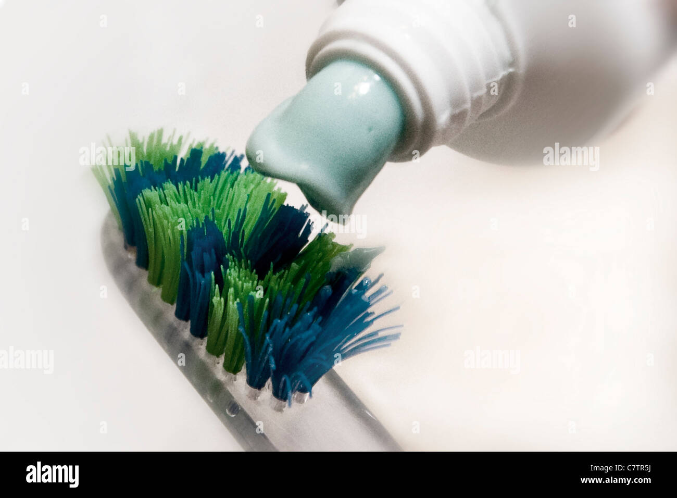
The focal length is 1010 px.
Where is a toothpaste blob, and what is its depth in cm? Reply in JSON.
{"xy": [330, 136], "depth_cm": 8.1}
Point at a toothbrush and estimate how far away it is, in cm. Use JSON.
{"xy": [244, 295], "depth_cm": 9.2}
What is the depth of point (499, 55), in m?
0.09
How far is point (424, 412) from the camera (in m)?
0.11
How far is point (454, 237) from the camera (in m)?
0.12
